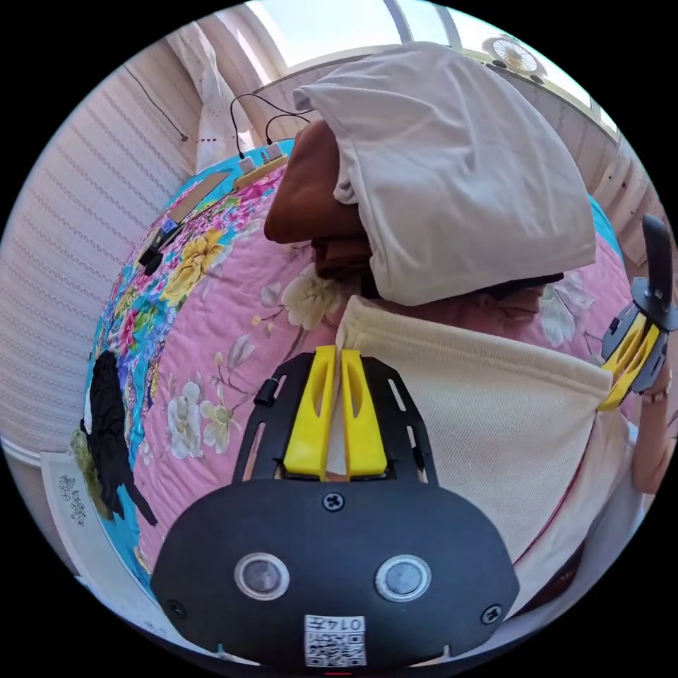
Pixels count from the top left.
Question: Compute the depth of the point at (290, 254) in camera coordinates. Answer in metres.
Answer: About 0.341 m.

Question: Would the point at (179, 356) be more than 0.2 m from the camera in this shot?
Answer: Yep.

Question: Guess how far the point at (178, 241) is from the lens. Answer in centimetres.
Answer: About 55.2 cm.

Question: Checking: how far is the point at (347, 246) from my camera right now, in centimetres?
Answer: About 20.5 cm.

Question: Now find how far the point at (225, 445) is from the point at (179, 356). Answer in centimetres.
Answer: About 23.0 cm.

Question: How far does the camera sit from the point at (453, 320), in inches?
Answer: About 9.5 in.

